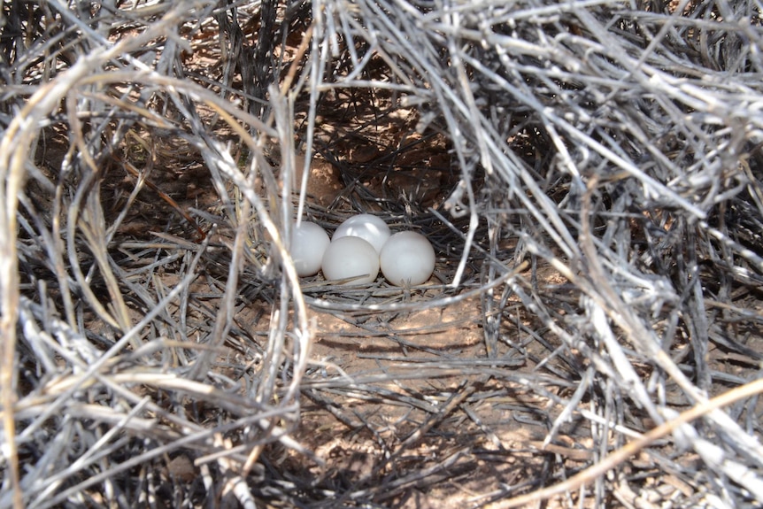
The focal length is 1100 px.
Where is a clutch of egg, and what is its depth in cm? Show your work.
Pixel: (362, 251)
Edge pixels: (291, 246), (433, 258)
Apparent size = √((433 - 291)² + (258 - 246)²) = 143 px
Real size ≈ 8.7 cm
Depth = focal length · real size / apparent size = 1100 · 8.7 / 143 = 66.9 cm
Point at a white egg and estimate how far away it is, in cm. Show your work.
Pixel: (350, 260)
Edge pixels: (323, 256), (378, 264)
Apparent size = √((378 - 323)² + (264 - 256)²) = 56 px
Real size ≈ 3.4 cm
Depth = focal length · real size / apparent size = 1100 · 3.4 / 56 = 66.8 cm
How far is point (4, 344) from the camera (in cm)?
42.2
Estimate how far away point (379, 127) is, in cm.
78.6
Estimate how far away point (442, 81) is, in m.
0.504
